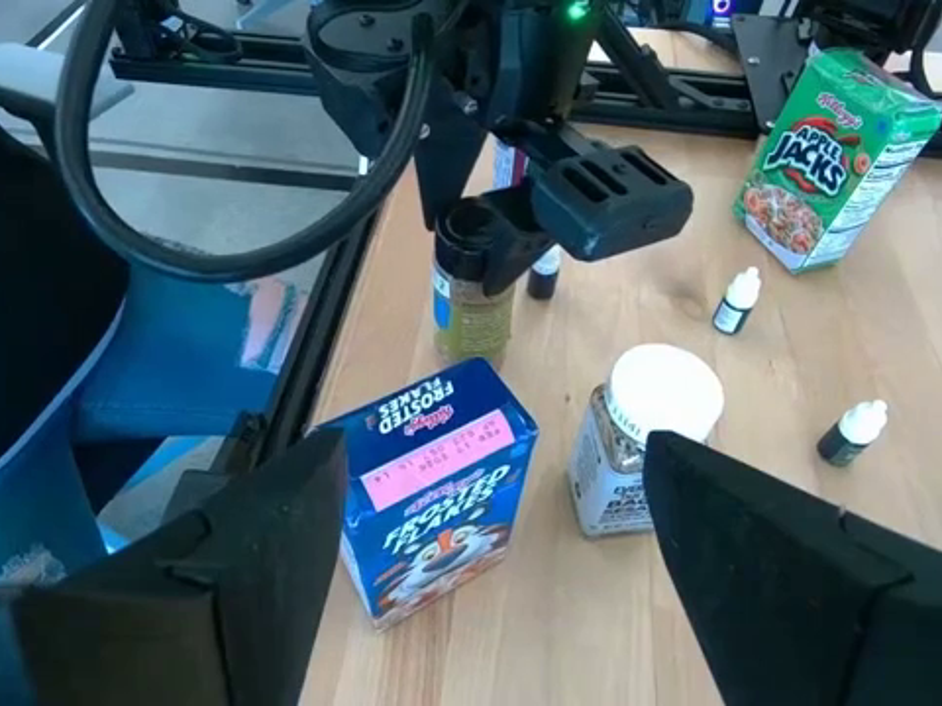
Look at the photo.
Operator: If this photo were printed mirror-reversed across a two-page spread, which page would the green cereal box at pixel x=858, y=124 be on, right or left? Format: JSON
Robot: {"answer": "left"}
Operator: Suppose two copies of the green cereal box at pixel x=858, y=124 slid sideways at the same speed in opposite directions. Which way, right or left, is the one that exits the photo first going? Format: JSON
Robot: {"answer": "right"}
Operator: Which answer, left or right, is the mistaken side of the gripper where the white-capped jar sits in the camera view? Format: JSON
Robot: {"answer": "left"}
